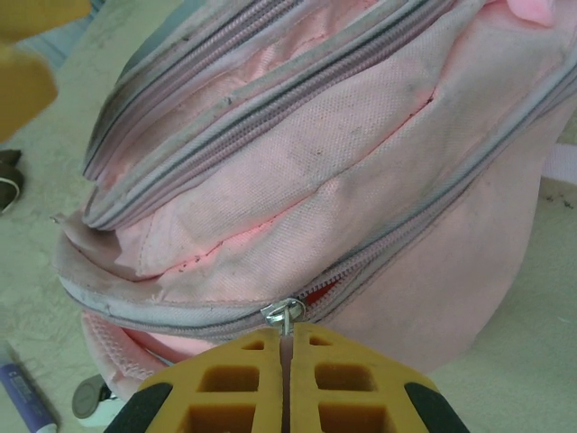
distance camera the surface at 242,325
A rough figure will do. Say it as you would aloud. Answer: Ten centimetres.
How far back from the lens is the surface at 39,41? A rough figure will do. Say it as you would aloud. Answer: Fifty-eight centimetres.
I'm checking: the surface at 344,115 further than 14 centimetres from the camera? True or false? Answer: False.
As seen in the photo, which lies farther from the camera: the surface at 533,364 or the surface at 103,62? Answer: The surface at 103,62.
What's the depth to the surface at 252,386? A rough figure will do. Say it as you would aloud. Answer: Seven centimetres.
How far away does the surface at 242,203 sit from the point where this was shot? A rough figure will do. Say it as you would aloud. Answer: Ten centimetres.
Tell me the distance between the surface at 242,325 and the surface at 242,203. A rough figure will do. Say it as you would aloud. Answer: Three centimetres.
